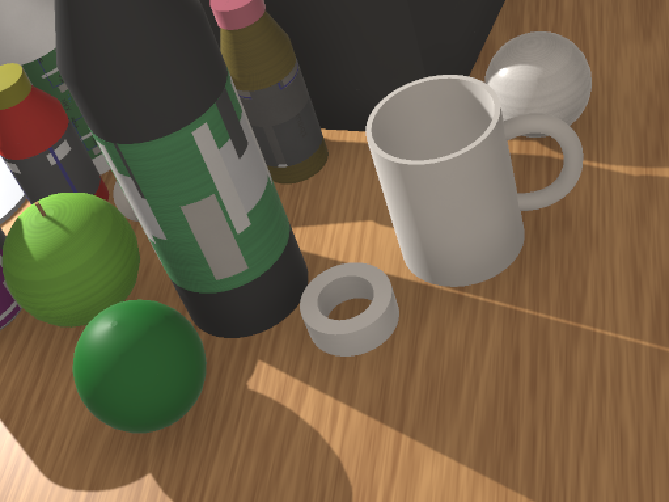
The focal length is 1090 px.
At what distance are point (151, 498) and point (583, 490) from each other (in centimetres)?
21.7

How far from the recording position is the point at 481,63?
2.425 feet

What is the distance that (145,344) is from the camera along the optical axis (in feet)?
1.788

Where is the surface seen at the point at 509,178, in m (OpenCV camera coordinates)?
(0.092, -0.038, 0.580)

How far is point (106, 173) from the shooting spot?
76.5cm

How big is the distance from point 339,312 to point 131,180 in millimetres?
146

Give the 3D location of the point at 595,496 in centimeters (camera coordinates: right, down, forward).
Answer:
(11.8, 11.1, 49.8)

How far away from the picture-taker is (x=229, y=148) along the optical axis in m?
0.543

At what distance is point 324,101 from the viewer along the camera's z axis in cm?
71.5

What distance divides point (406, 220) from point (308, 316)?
0.074m

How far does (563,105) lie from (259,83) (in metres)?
0.176

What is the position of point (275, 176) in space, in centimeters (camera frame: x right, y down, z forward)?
(-3.8, -4.8, 70.4)

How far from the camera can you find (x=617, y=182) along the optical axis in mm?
631

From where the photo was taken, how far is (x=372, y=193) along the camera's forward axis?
26.69 inches

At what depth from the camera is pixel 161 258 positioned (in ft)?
1.952

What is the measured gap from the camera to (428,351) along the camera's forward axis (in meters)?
0.580

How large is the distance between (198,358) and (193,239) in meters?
0.063
